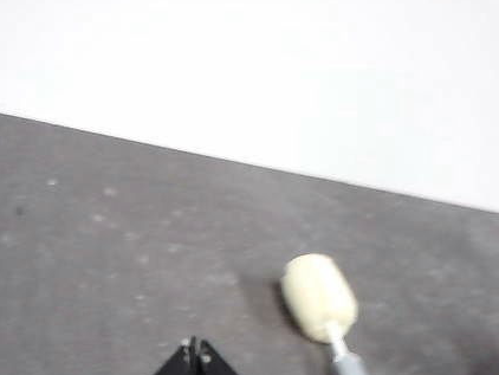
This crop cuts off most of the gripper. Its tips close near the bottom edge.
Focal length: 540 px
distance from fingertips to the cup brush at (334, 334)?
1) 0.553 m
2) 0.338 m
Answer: 2
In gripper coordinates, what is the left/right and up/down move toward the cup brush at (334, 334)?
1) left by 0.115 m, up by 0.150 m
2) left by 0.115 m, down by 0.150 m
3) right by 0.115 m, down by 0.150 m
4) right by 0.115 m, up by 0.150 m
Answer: 3
